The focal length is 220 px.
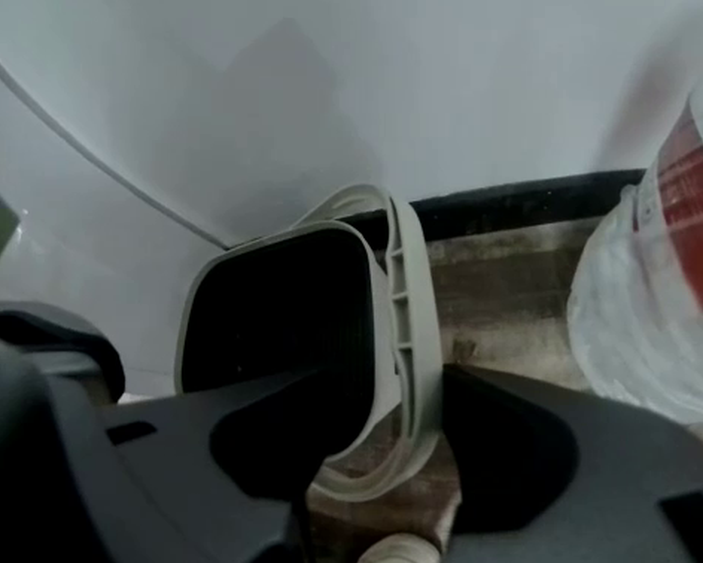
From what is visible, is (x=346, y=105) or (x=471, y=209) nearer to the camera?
(x=346, y=105)

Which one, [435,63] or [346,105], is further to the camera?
[346,105]

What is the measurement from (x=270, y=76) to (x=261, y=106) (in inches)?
1.24

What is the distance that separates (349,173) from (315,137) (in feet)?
0.191

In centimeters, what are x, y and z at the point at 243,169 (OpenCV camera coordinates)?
(-13.3, -13.1, 24.0)

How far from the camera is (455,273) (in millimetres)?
321

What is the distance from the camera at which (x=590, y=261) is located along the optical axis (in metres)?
0.169

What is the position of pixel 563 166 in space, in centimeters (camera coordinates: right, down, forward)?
(24.6, -13.1, 17.1)

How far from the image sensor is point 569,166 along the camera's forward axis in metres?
0.169

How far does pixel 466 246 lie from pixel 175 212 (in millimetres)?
488

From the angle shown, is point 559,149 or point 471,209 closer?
point 559,149

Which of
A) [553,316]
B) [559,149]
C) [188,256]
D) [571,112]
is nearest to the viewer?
[571,112]

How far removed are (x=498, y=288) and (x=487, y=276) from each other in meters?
0.024

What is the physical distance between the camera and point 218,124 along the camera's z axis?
7.13 inches

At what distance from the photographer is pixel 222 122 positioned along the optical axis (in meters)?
0.180

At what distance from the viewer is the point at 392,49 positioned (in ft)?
0.365

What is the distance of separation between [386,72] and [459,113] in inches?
2.97

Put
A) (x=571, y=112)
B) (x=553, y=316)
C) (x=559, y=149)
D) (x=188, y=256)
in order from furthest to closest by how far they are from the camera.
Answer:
(x=188, y=256)
(x=553, y=316)
(x=559, y=149)
(x=571, y=112)

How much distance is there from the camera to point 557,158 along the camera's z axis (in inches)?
6.50

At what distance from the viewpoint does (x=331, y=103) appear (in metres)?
0.160

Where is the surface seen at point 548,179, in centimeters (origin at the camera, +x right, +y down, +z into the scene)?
(24.1, -12.2, 19.5)

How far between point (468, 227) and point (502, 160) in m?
0.124

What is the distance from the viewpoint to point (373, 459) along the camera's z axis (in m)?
0.294
